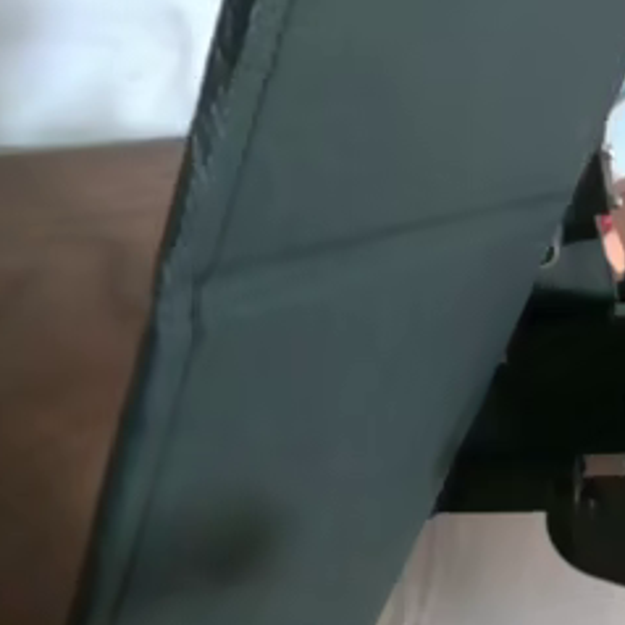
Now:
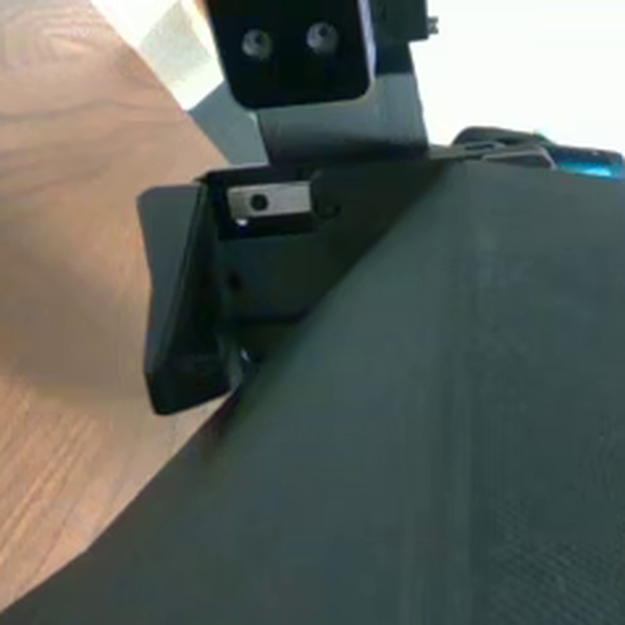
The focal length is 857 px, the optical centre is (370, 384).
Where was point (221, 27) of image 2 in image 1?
moved
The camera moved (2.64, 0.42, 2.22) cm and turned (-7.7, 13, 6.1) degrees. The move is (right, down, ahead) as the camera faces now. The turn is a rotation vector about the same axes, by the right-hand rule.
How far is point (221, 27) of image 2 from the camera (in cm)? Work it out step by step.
Same point in image 1: it moved, so can't triangulate
Estimated depth ≈ 22.7 cm
